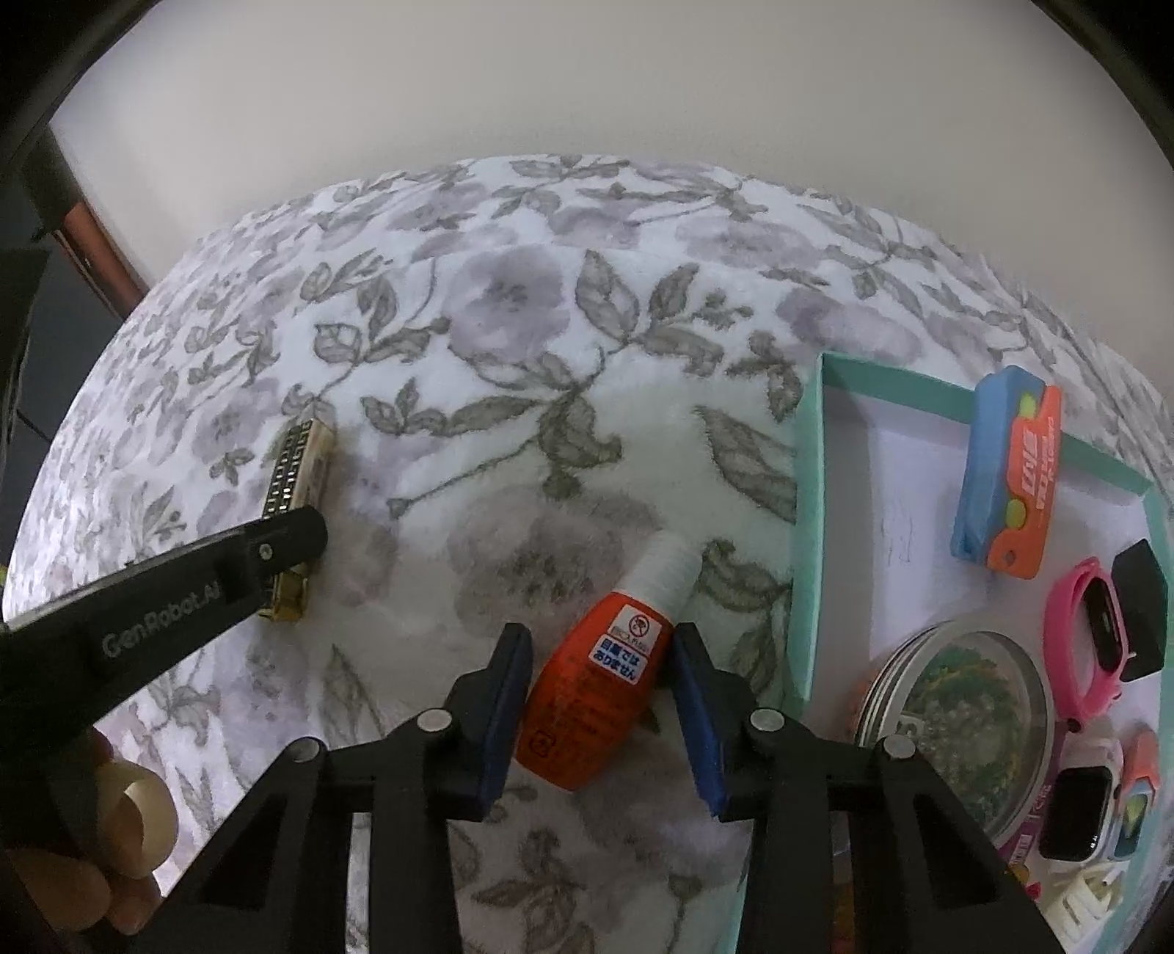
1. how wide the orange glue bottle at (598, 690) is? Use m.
Looks like 0.025 meters.
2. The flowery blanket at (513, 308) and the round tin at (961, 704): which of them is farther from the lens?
The flowery blanket is farther.
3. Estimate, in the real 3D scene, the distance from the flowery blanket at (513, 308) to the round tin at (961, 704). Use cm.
22.0 centimeters or so.
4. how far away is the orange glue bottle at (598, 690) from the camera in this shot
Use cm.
10.2 centimeters, roughly.
